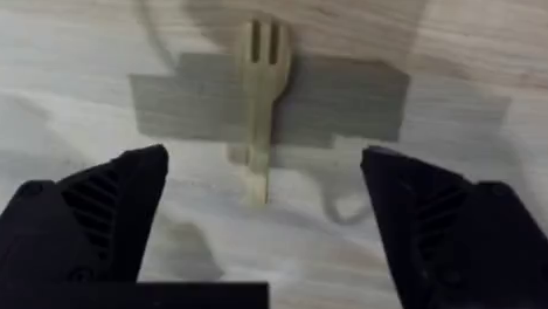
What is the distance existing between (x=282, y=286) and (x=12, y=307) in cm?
20.9

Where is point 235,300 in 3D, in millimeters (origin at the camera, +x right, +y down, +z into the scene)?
(-10, 38, 115)

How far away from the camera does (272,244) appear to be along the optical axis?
28.2 cm

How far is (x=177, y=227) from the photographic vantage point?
28.3 cm

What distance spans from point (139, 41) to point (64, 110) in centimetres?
6.7

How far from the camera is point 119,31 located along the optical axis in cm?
20.4

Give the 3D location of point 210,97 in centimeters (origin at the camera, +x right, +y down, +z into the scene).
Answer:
(-3.3, -3.0, 22.2)

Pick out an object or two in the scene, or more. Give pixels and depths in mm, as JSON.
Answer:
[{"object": "wooden table", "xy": [538, 28], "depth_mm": 183}, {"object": "small wooden fork", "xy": [259, 98], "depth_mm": 213}]

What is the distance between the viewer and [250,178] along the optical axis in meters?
0.248

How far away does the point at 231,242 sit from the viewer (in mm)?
286

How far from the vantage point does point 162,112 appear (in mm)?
230

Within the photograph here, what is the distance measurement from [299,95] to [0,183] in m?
0.208

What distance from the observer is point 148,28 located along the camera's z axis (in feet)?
0.664

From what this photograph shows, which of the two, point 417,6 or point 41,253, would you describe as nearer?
point 41,253

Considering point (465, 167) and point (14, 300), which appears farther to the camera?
point (465, 167)

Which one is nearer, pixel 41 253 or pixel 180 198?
pixel 41 253

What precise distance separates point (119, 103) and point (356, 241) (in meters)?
0.164

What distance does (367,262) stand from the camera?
28.2cm
